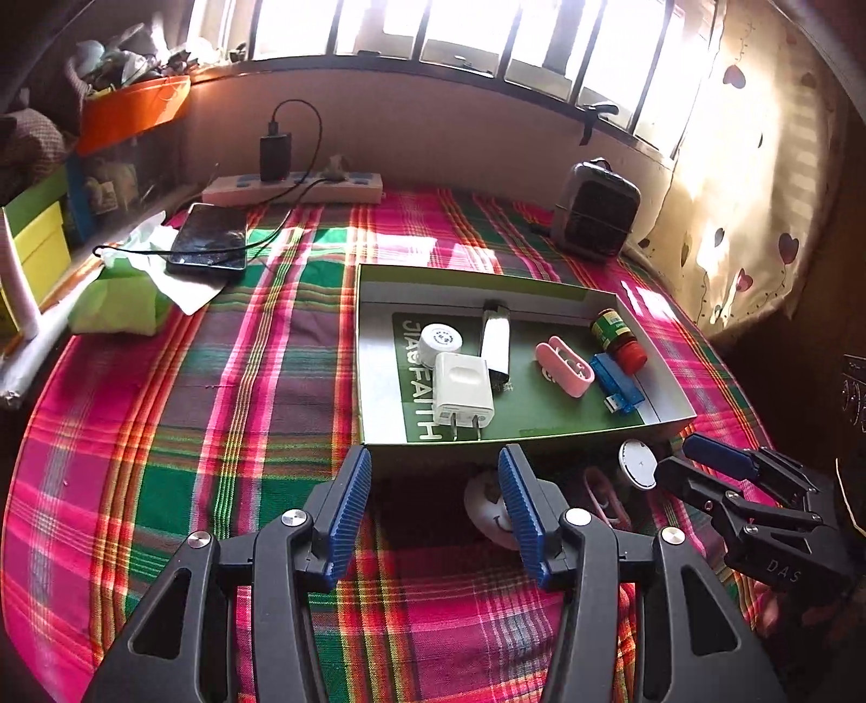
### Sweeping sideways from the photo's centre, which direction gets you to the edge without ever passing the phone near (211, 230), right or left?
Right.

### Which side of the white charger near (461, 379), left or right from the camera's view, is nearer to the phone near (211, 230) for a hand to reach in?
Left.

### Supposing the image were spun a quarter turn four times, would the power strip near (230, 191) lie to the left or right of the pink clip near (557, 359)?
Left.

### If the gripper traveled in a straight line from the camera to each object, which trip would be shorter, the white charger near (461, 379) or the power strip near (230, 191)?
The white charger.

### To correct an aim that landed on the power strip near (230, 191) when the pink clip near (557, 359) was the target, which way in the image should it move, left or right?
Right.

